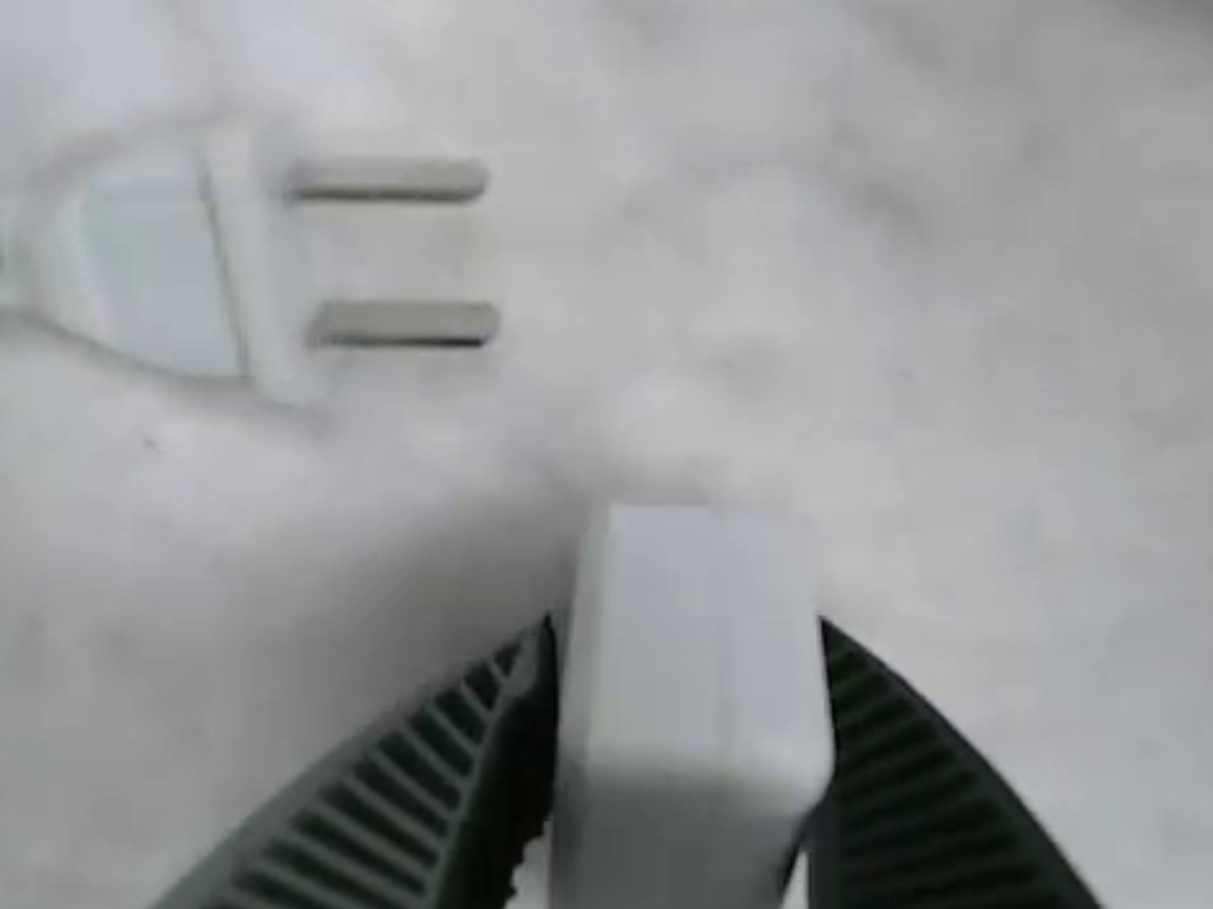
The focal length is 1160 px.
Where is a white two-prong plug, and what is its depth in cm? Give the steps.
Pixel: (158, 256)
Edge pixels: (147, 364), (182, 132)
Size in pixels = √((182 - 147)² + (364 - 132)²) = 235 px
True size ≈ 1.9 cm
Distance = focal length × true size / size in pixels = 1160 × 1.9 / 235 = 9.4 cm
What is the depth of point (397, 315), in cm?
10.8
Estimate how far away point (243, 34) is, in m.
0.096
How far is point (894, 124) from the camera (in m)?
0.101
